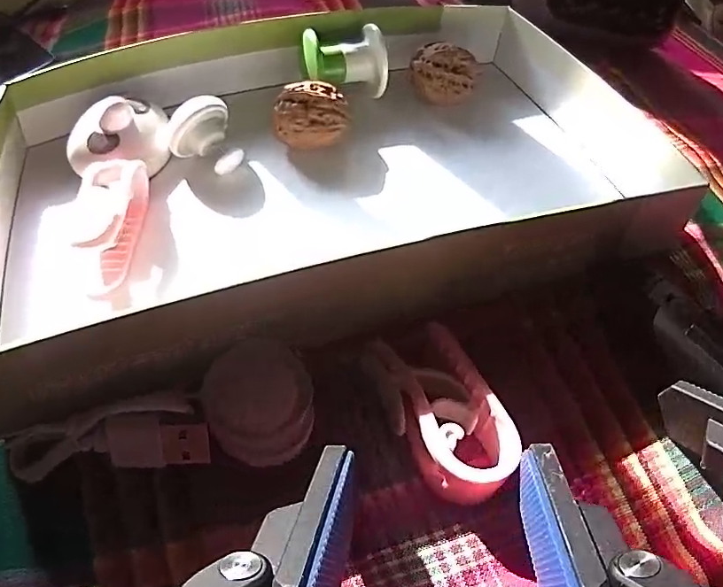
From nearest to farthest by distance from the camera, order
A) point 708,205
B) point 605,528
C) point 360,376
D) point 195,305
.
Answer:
point 605,528 < point 195,305 < point 360,376 < point 708,205

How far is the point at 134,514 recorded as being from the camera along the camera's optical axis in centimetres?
12.2

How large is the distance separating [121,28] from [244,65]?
0.131 meters

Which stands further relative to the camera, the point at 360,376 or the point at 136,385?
the point at 360,376

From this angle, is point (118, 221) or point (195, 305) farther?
point (118, 221)

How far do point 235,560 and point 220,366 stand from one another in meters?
0.058

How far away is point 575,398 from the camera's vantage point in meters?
0.148

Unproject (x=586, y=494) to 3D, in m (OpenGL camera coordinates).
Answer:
(0.058, -0.053, -0.129)

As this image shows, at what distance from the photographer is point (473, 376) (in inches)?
5.21

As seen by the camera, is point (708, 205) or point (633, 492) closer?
point (633, 492)

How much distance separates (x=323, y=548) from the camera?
0.086 m

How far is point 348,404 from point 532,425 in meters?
0.051

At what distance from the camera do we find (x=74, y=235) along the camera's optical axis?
0.147 m

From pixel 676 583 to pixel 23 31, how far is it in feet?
1.334

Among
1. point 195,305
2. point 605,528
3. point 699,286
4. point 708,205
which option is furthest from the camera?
point 708,205

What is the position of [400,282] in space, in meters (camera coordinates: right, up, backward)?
(0.010, 0.003, -0.140)

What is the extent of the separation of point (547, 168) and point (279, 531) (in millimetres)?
178

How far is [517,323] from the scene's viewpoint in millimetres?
163

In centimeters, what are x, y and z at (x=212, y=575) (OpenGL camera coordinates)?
(-2.5, -4.4, -7.6)

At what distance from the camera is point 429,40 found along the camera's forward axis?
24.4 cm

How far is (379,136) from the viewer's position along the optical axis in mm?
217

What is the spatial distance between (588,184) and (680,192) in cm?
5.3

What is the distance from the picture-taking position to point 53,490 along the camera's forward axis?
0.123m
